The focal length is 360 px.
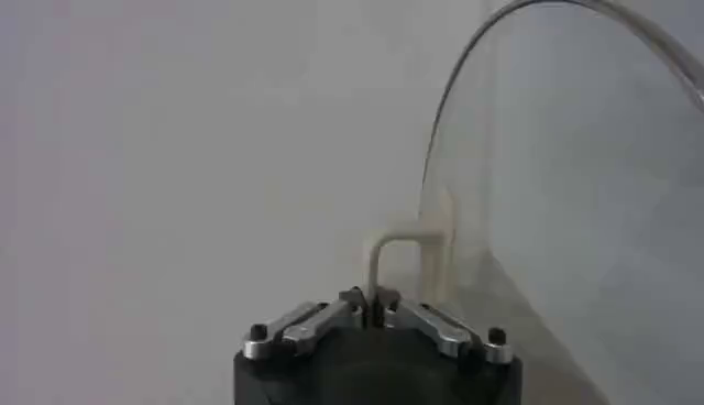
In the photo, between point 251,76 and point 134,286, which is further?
point 134,286

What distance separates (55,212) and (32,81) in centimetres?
19.9

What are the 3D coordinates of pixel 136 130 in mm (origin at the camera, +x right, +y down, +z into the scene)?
(-312, -106, 529)

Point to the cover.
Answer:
(573, 208)

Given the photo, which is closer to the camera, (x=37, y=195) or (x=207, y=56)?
(x=207, y=56)

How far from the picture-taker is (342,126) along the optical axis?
53.6cm

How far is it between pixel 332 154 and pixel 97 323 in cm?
51.6

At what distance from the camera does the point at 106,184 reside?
0.558m

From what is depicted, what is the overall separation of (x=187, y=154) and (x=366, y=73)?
0.292 meters

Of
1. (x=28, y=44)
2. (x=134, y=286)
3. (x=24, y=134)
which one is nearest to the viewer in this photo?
(x=28, y=44)

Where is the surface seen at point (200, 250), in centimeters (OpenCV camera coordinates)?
(-24.8, 7.9, 60.3)

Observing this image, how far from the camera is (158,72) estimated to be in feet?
1.641

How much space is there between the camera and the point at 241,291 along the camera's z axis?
62.9 centimetres

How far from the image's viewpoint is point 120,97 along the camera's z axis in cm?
51.1

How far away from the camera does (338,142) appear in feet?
1.788

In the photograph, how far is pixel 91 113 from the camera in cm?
51.8

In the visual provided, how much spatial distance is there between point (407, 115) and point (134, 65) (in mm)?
387

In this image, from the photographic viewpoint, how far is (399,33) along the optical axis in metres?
0.493
